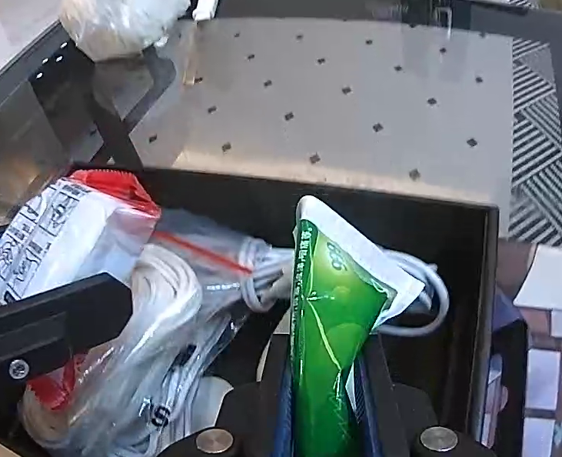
Pixel (239, 161) appears at a camera distance of 11.6 inches.
Comparing pixel (421, 265) with pixel (114, 105), the object at greater depth is pixel (114, 105).
Going straight from pixel (430, 264) to pixel (276, 206) covers 2.3 inches.
Pixel (381, 35) appears at a camera distance of 14.7 inches.
